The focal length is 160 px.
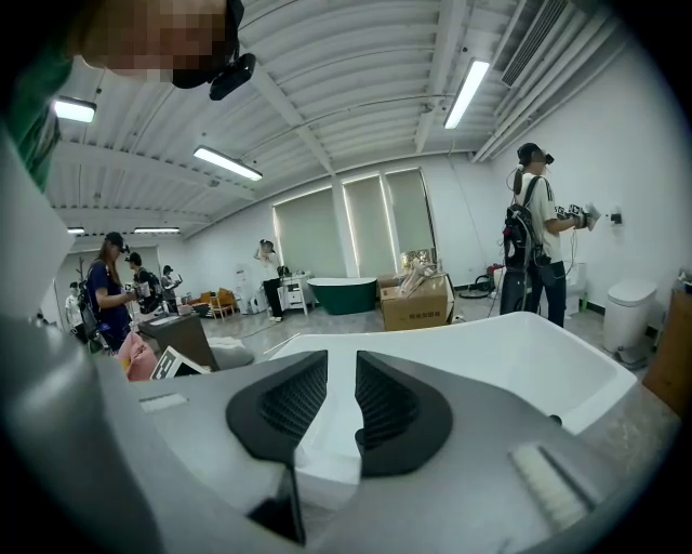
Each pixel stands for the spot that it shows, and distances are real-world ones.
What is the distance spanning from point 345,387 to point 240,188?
4.004 m

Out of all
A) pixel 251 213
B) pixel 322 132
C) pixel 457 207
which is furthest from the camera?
pixel 251 213

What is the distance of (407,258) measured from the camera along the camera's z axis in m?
3.131

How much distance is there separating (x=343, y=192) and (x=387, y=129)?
1.475 m

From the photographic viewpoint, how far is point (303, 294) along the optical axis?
3206 mm

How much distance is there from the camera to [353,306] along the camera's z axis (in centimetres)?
268.1

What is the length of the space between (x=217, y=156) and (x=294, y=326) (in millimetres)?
2829

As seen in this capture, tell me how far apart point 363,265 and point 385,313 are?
5.456 ft

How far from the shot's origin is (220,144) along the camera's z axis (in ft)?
5.796

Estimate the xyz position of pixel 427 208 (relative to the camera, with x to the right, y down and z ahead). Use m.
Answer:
(1.711, -1.237, 2.941)

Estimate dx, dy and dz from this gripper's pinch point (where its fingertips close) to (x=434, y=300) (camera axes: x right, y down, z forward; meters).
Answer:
(0.982, 0.266, 1.478)

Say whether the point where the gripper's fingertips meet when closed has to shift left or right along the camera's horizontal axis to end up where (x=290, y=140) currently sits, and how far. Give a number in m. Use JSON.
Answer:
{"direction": "left", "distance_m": 0.836}

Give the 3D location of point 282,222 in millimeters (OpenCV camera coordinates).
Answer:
(-1359, -1099, 3565)

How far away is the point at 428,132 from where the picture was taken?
88.11 inches

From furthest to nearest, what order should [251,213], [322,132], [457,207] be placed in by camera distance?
[251,213]
[457,207]
[322,132]

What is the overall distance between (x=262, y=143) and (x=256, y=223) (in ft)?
6.413

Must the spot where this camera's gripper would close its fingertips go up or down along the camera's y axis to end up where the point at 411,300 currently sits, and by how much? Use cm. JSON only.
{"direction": "down", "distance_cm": 27.1}

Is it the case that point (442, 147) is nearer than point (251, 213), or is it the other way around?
point (442, 147)

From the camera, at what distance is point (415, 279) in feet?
6.010

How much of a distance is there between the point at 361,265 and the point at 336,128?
253.7 cm

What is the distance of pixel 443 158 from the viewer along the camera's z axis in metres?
2.690

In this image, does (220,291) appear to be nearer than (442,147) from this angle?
No

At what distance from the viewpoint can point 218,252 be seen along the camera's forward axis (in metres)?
3.853

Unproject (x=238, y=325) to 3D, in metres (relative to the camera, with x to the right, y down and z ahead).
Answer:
(-2.120, 1.128, 2.940)

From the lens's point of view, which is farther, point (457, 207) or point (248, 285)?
point (248, 285)

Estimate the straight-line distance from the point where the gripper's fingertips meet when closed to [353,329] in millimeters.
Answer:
2269

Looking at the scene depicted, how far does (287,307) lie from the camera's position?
3286 millimetres
